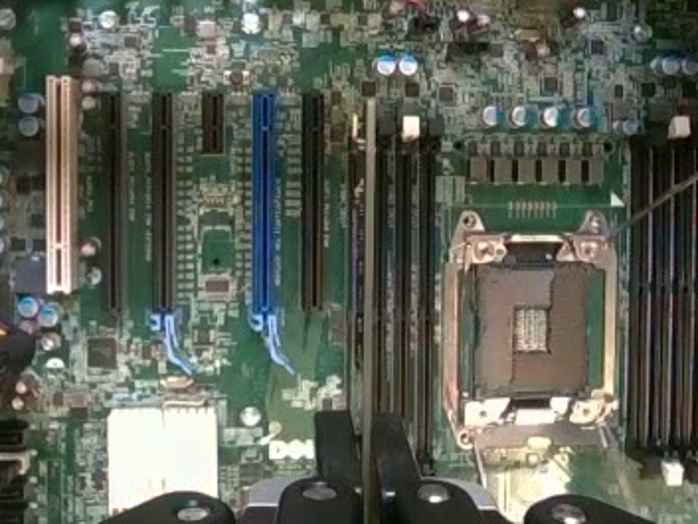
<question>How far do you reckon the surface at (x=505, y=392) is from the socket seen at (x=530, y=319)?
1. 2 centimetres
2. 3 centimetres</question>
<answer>2.</answer>
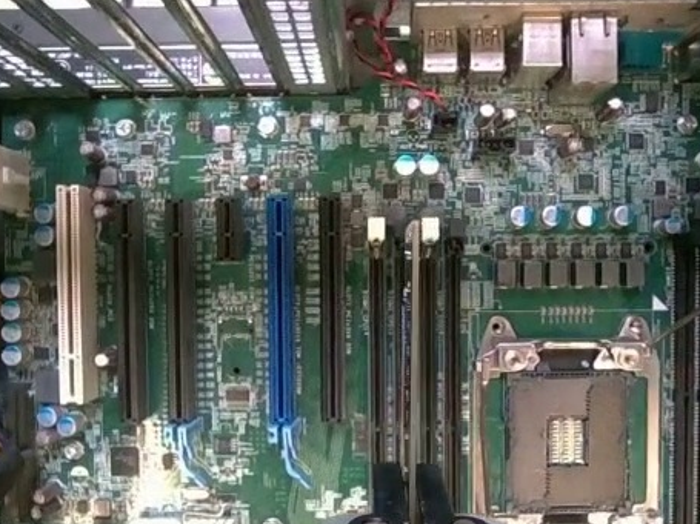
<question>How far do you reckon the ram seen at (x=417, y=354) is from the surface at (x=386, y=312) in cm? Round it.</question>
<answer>2 centimetres</answer>
